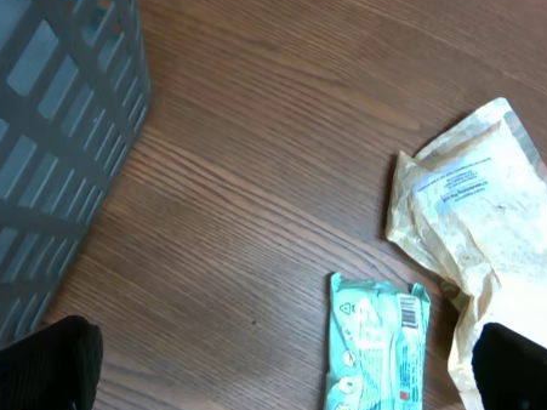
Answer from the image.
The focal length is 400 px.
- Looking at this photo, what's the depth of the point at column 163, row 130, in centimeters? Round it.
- 33 cm
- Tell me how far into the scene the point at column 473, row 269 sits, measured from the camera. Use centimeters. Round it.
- 28 cm
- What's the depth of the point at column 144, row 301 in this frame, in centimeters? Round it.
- 31 cm
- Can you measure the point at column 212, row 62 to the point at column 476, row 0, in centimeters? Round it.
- 27 cm
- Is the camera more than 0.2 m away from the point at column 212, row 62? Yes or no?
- yes
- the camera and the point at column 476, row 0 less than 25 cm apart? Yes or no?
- no
